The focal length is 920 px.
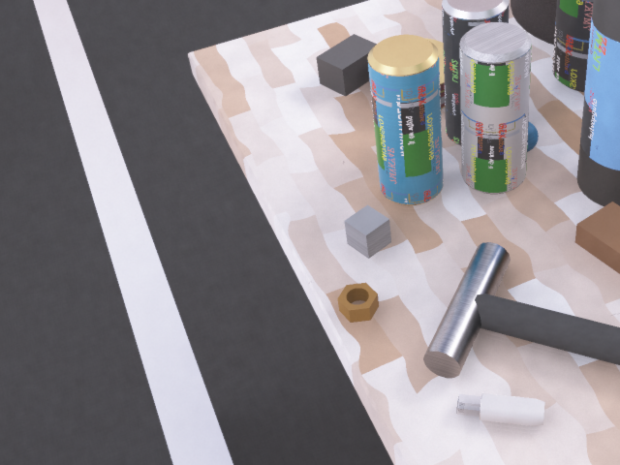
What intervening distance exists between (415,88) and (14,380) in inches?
40.52

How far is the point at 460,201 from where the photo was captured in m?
0.75

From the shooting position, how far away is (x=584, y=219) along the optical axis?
69.3 cm

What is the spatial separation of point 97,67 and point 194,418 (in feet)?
6.25

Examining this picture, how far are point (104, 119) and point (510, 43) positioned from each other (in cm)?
31.9

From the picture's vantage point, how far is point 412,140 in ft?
2.32

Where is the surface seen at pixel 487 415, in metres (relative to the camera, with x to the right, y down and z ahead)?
(0.114, 0.117, 0.588)

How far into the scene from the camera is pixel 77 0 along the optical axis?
2399 mm

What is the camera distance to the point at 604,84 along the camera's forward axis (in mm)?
659

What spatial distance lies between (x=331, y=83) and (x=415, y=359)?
1.128 feet

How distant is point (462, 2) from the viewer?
724mm

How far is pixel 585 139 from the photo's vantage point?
2.332ft

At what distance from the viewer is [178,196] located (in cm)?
176.6

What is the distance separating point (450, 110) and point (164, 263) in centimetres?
94.3

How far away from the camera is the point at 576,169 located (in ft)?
2.51

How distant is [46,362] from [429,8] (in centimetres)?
87.7

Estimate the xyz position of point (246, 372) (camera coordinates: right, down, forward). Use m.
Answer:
(-0.098, 0.216, 1.431)

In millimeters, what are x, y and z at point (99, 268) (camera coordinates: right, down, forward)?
(-371, 64, 1645)
